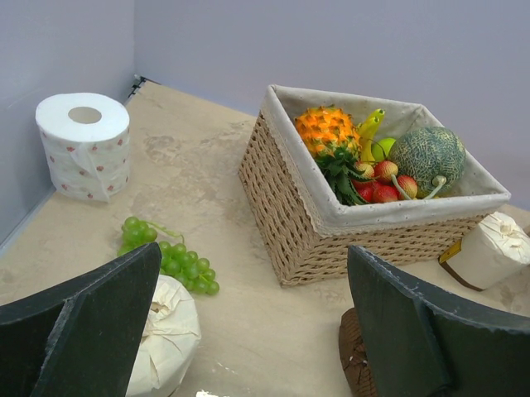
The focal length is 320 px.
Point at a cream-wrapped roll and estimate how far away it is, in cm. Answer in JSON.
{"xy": [493, 251], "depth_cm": 53.1}
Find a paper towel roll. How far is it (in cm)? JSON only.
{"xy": [84, 126], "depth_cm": 41.1}
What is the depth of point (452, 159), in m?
0.49
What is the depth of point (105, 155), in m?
0.43
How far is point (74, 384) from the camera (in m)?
0.08
